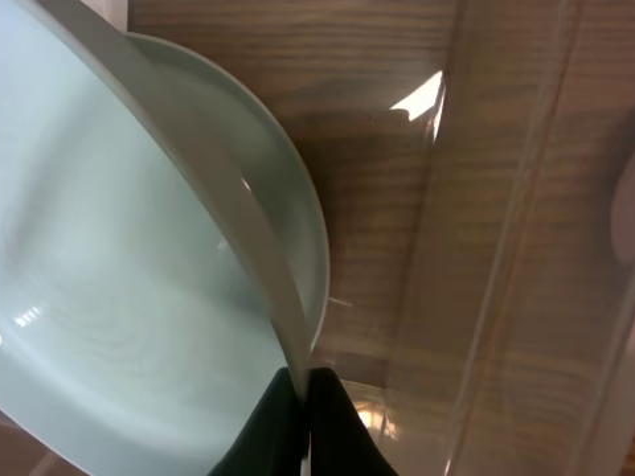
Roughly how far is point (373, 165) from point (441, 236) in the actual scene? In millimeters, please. That's roughly 44 mm.
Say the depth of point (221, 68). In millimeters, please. I'd say 176 mm.
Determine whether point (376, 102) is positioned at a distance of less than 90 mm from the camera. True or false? false
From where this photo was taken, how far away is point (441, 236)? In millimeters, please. Approximately 198 mm.
